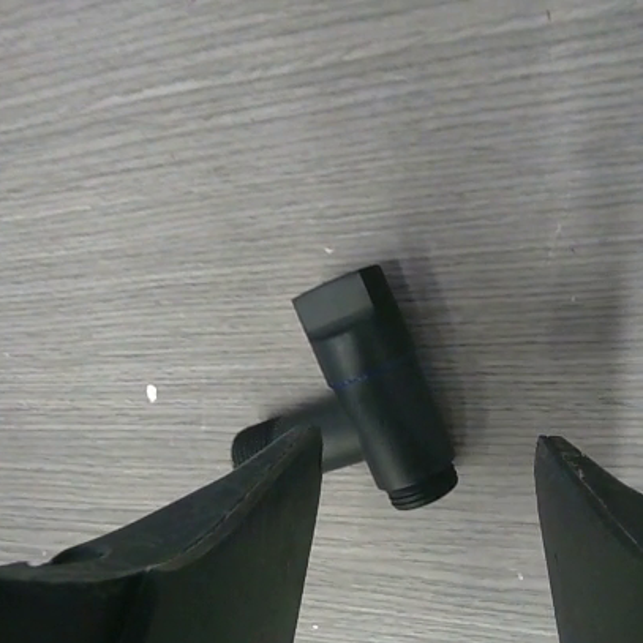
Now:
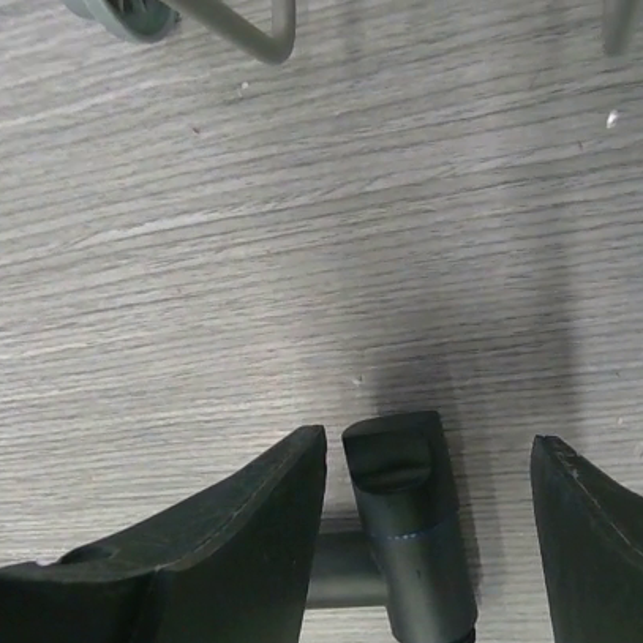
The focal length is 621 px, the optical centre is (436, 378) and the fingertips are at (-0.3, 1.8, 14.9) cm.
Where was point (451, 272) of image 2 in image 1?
[420, 143]
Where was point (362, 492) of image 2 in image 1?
[318, 345]
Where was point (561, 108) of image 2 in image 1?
out of view
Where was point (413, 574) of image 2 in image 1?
[376, 420]
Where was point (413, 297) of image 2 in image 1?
[384, 168]
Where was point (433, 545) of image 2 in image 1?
[387, 386]
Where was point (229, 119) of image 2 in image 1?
out of view
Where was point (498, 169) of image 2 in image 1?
[469, 39]
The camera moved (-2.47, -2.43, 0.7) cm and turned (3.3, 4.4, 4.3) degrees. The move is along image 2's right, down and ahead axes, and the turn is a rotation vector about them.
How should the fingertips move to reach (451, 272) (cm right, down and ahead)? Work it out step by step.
Match in image 1: (420, 143)
Lens distortion: small
Without the rotation = (420, 143) rotated by (-3.3, -4.4, -4.3) degrees = (357, 185)
Parallax in x = 357 − 451 = -94 px
Pixels from centre = 357 − 436 = -79 px
Depth = (focal length × move right − pixels from centre × move ahead) ÷ parallax = (621 × (-2.47) − (-79) × 0.7) ÷ (-94) = (-1533.87 − (-55.3)) ÷ (-94) = -1478.57 ÷ (-94) = 15.7 cm
Right of the camera = (x − centre x) × depth ÷ focal length = (451 − 436) × 15.7 ÷ 621 = 0.4 cm
Down from the camera = (y − centre y) × depth ÷ focal length = (272 − 378) × 15.7 ÷ 621 = -2.7 cm
Offset = (right, down, depth) − fingertips = (0.4, -2.7, 15.7) − (-0.3, 1.8, 14.9) = (0.7, -4.5, 0.8) cm
Between the fingers? no
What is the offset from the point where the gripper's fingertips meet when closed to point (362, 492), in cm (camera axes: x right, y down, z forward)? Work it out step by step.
Match in image 1: (318, 345)
Lens distortion: small
Without the rotation = (318, 345) rotated by (-3.3, -4.4, -4.3) degrees = (267, 391)
Parallax in y = 391 − 492 = -101 px
Pixels from centre = 391 − 378 = 13 px
Depth = (focal length × move down − pixels from centre × move ahead) ÷ parallax = (621 × (-2.43) − 13 × 0.7) ÷ (-101) = (-1509.03 − 9.1) ÷ (-101) = -1518.13 ÷ (-101) = 15.0 cm
Right of the camera = (x − centre x) × depth ÷ focal length = (362 − 436) × 15.0 ÷ 621 = -1.8 cm
Down from the camera = (y − centre y) × depth ÷ focal length = (492 − 378) × 15.0 ÷ 621 = 2.8 cm
Offset = (right, down, depth) − fingertips = (-1.8, 2.8, 15.0) − (-0.3, 1.8, 14.9) = (-1.5, 1.0, 0.1) cm
Between the fingers? yes
